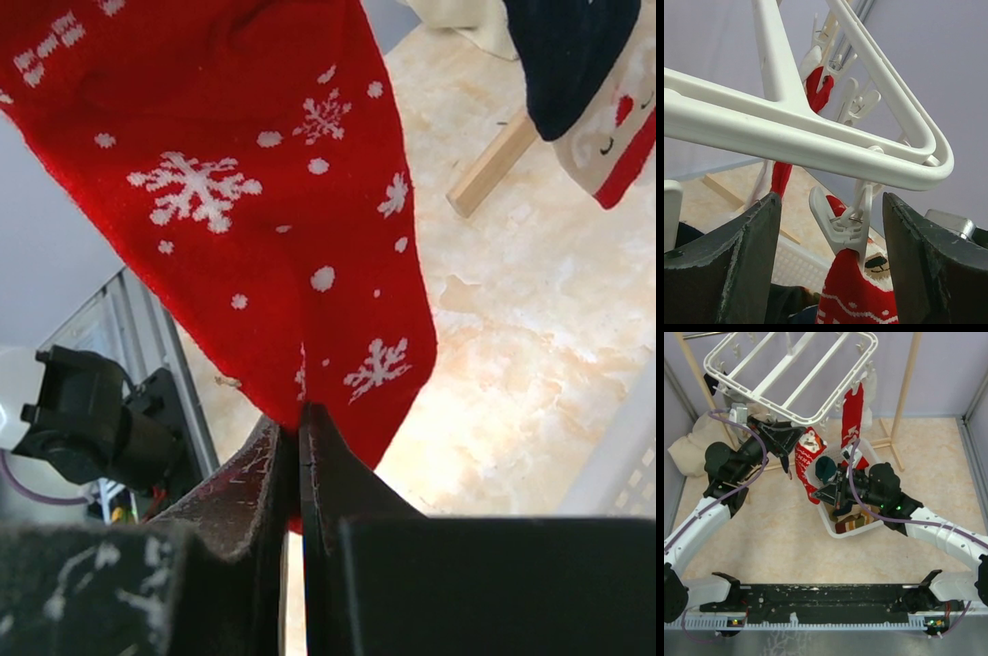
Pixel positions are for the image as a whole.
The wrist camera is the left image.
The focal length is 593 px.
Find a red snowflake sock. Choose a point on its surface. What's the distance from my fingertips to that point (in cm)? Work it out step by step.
Where the fingertips would meet: pixel (301, 413), depth ≈ 14.9 cm
Red snowflake sock: pixel (259, 205), depth ≈ 12.7 cm
Forward = object depth - fingertip depth = 12.7 - 14.9 = -2.2 cm
Right of the fingertips ≈ -0.9 cm
Down from the fingertips ≈ -4.8 cm
Total distance = √(forward² + right² + down²) = √((-2.2)² + (-0.9)² + (-4.8)²) = 5.4 cm
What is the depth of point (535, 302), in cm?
40.8
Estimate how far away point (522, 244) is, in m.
0.434
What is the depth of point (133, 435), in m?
0.486
